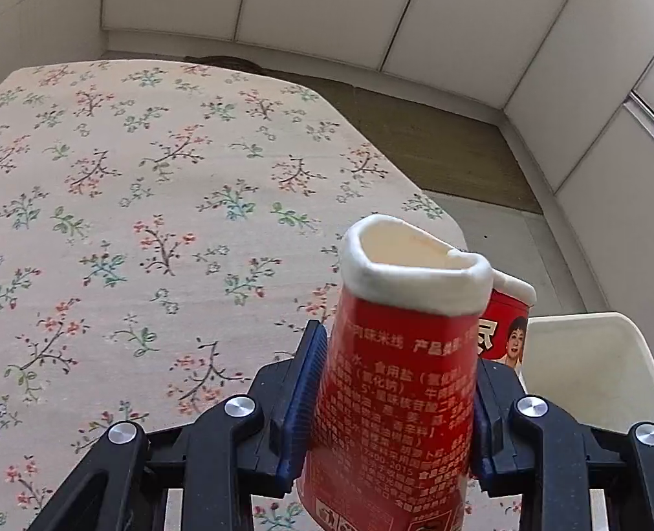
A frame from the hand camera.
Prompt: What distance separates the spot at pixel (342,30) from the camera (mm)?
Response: The depth is 875 millimeters.

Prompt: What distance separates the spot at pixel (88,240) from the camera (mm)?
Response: The depth is 281 millimeters.

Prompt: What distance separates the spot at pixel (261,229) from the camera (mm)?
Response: The depth is 333 millimeters.

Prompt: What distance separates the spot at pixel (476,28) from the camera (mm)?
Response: The depth is 850 millimeters.

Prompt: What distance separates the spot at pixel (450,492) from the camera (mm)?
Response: The depth is 75 millimeters.

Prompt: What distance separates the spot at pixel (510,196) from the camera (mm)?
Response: The depth is 924 millimeters.

